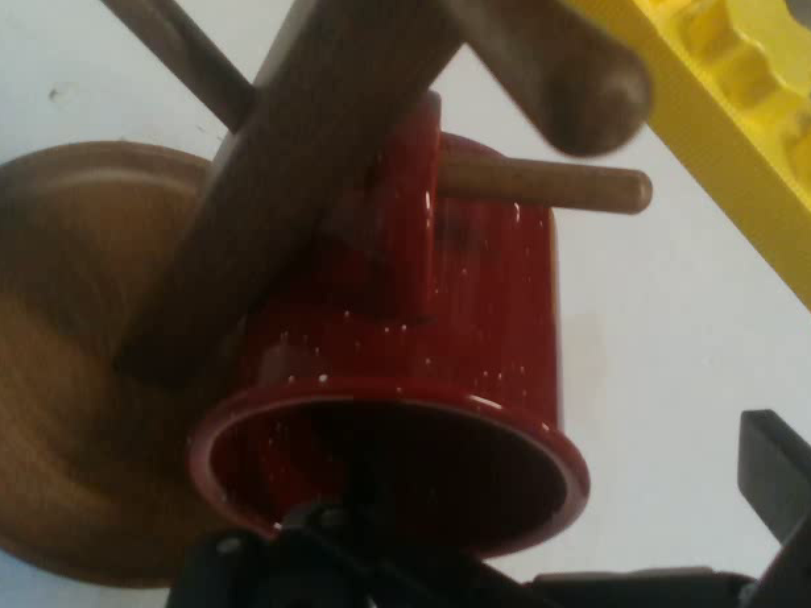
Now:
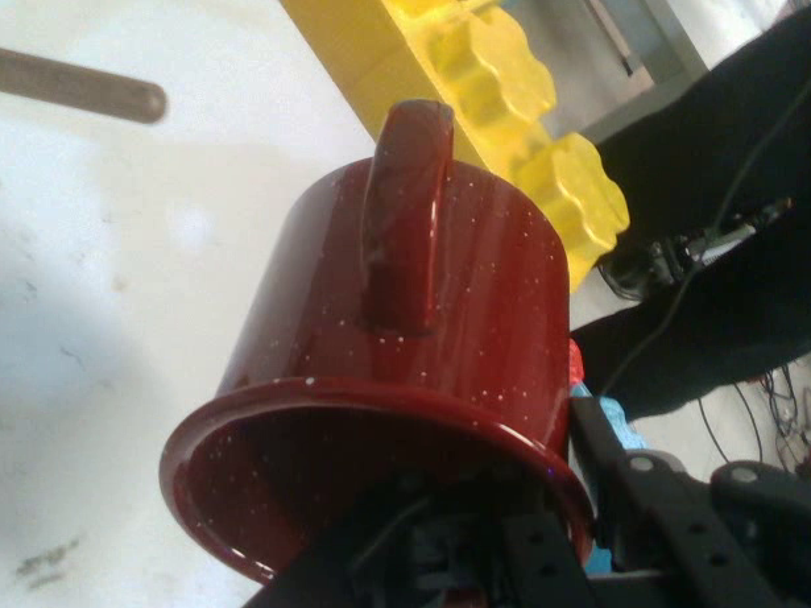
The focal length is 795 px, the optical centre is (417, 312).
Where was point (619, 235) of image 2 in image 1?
out of view
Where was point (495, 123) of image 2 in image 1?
[763, 101]
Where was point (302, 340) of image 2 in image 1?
moved
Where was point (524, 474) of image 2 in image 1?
moved
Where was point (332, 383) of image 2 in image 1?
moved
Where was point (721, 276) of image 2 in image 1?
out of view
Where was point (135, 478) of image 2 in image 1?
hidden
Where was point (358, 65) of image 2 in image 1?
hidden
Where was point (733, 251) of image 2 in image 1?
out of view
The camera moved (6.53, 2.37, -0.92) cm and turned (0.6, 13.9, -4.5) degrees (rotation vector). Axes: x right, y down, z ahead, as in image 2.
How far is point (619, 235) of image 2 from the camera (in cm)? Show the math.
Match in image 1: out of view, so can't triangulate
Estimated depth ≈ 100.7 cm
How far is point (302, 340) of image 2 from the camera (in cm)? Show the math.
Match in image 1: it moved, so can't triangulate
Estimated depth ≈ 14.4 cm
